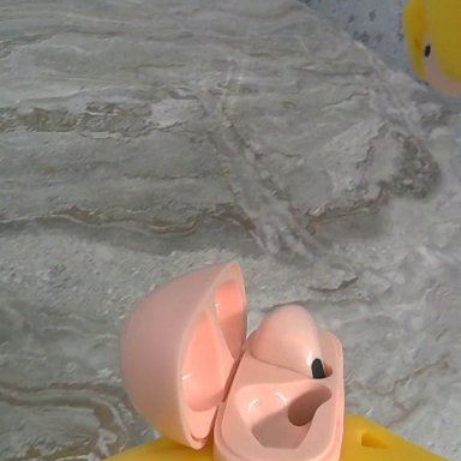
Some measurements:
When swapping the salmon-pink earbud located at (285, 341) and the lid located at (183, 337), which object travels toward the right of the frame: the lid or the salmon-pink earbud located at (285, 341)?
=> The lid
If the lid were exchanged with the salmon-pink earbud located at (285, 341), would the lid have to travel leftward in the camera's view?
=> No
